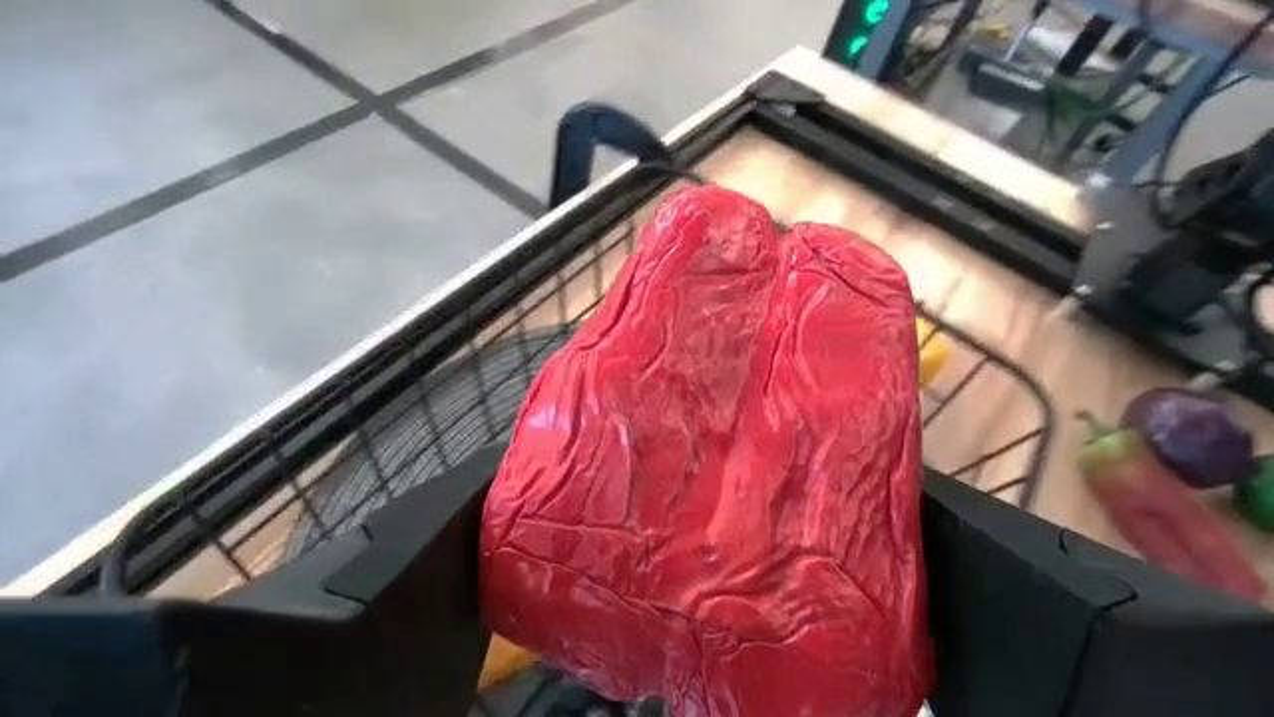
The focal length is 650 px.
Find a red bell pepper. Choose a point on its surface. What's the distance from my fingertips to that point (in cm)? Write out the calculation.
Where the fingertips would meet: pixel (700, 477), depth: about 11.0 cm
Red bell pepper: pixel (717, 478), depth: about 8.3 cm
Ahead = object depth - fingertip depth = 8.3 - 11.0 = -2.7 cm
Right of the fingertips: about 0.0 cm
Down from the fingertips: about -0.4 cm
Distance = sqrt(ahead^2 + right^2 + down^2) = sqrt((-2.7)^2 + 0.0^2 + (-0.4)^2) = 2.7 cm
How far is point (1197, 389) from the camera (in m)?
0.47
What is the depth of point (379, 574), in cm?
6.2
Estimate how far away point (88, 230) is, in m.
1.45
